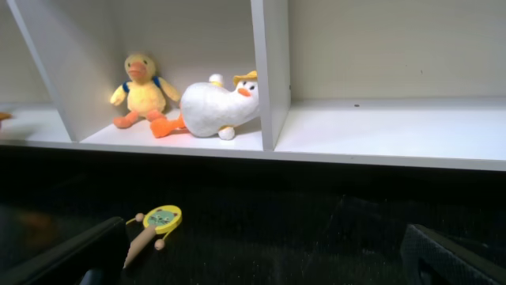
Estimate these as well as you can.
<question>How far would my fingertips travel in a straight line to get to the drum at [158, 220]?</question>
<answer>Around 27.6 centimetres, I'd say.</answer>
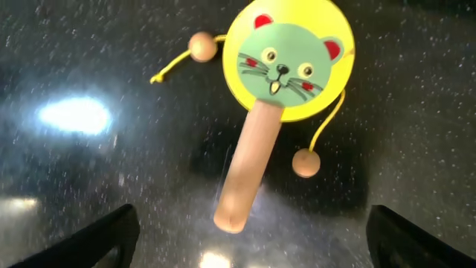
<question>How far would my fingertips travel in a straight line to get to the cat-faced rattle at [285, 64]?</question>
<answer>Around 6.1 centimetres, I'd say.</answer>
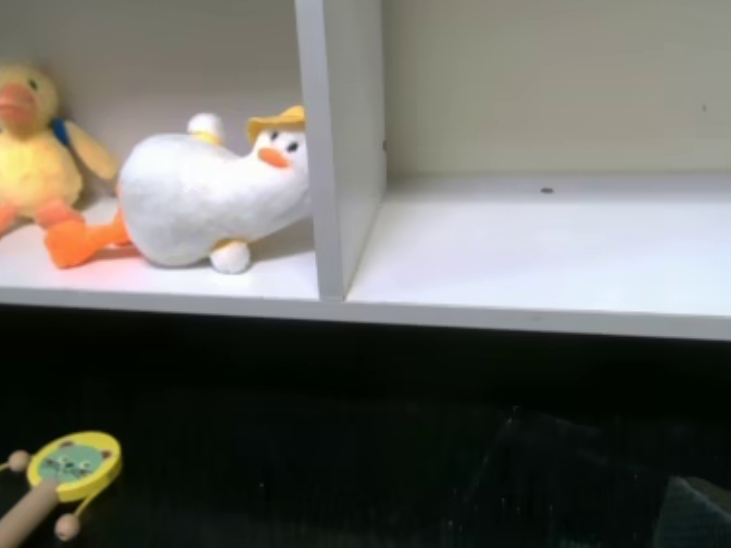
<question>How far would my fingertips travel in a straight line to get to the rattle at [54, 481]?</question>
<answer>Around 26.9 centimetres, I'd say.</answer>
